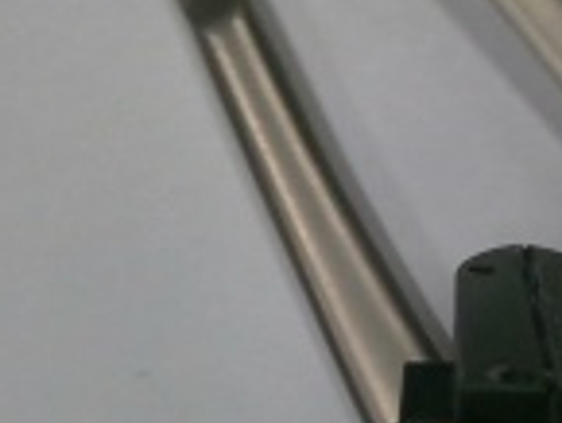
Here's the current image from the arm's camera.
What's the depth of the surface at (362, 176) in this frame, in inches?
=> The depth is 5.0 inches.
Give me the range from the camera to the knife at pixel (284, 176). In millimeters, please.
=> 129 millimeters.
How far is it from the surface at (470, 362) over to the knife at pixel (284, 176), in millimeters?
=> The distance is about 59 millimeters.
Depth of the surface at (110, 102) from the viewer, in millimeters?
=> 142 millimeters.
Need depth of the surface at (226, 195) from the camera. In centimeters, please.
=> Its depth is about 13.1 centimeters.
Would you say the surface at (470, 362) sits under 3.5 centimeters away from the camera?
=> no
